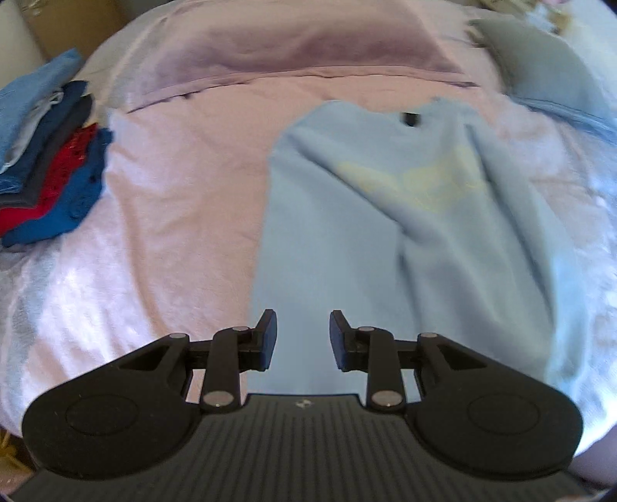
**In this image, which is closer: pixel (302, 277) or pixel (317, 72)?**
Pixel (302, 277)

**In this image, which is closer: pixel (165, 193) or pixel (475, 92)?**
Pixel (165, 193)

**In this image, which is closer: pixel (394, 49) or pixel (294, 304)?**
Pixel (294, 304)

**Let me know the depth of pixel (194, 23).**
Around 0.457 m

**what's the real distance pixel (475, 92) to pixel (194, 23)**
Around 0.647 m

